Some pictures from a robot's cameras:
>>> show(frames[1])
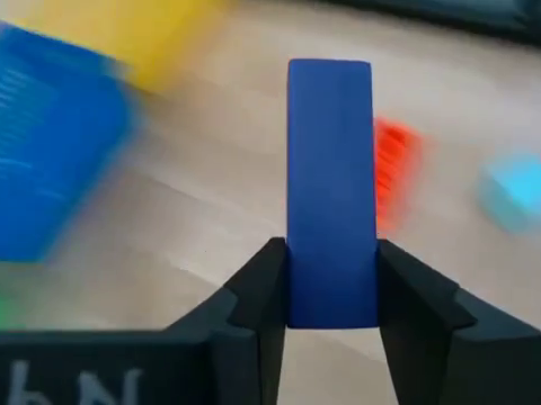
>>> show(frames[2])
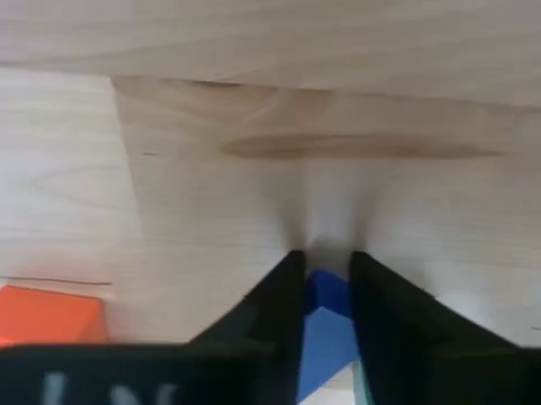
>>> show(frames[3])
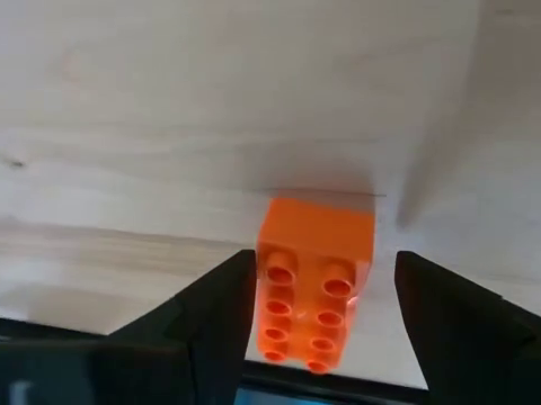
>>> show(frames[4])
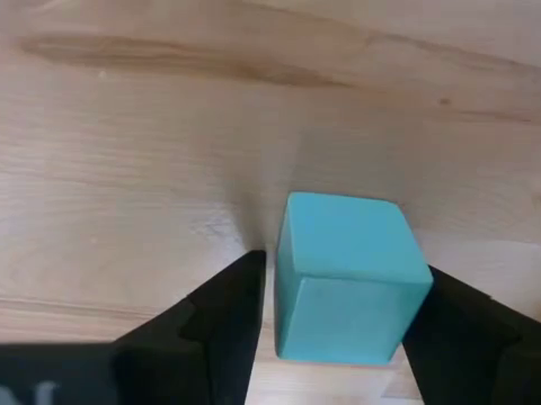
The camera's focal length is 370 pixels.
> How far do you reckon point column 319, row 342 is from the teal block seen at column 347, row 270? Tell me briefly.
0.8 in
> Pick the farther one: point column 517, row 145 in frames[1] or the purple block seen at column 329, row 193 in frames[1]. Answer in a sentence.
That's point column 517, row 145 in frames[1].
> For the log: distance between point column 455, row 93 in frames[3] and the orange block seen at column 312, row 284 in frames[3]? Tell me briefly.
About 2.4 in.
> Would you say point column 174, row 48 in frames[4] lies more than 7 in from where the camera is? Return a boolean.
False
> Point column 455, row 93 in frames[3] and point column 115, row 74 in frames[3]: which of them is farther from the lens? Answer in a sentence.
I'd go with point column 115, row 74 in frames[3].
